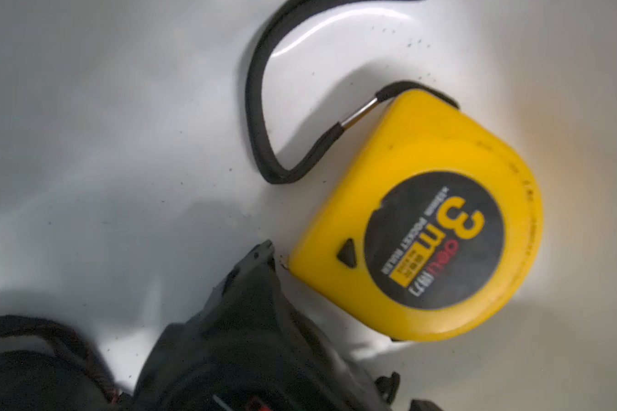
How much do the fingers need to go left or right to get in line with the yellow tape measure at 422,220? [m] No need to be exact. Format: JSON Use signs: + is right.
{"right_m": 0.04}
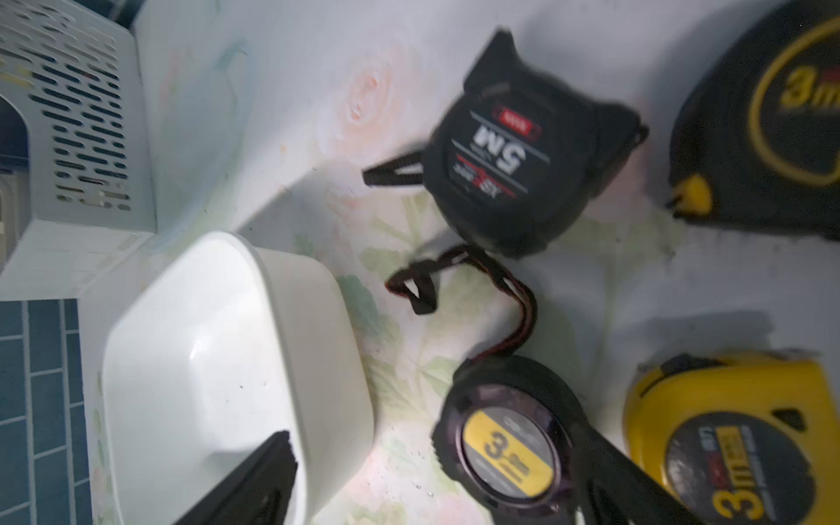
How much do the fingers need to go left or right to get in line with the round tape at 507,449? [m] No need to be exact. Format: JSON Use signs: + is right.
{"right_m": 0.03}
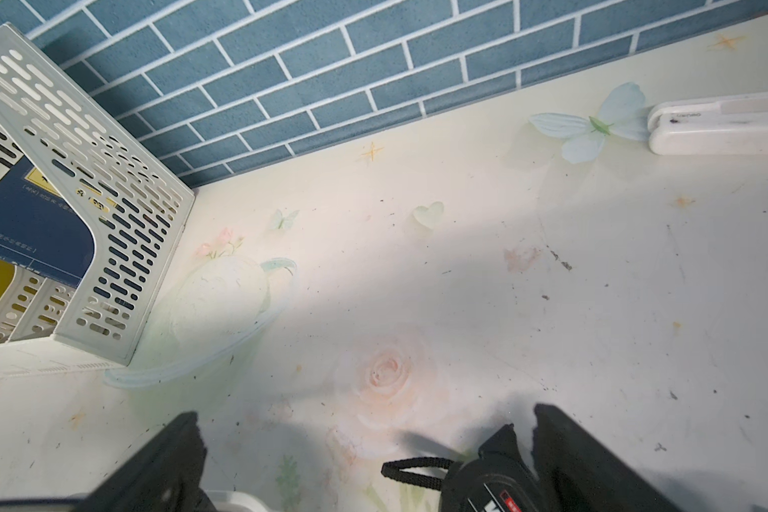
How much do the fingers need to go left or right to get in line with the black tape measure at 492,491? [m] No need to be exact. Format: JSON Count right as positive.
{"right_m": 0.08}
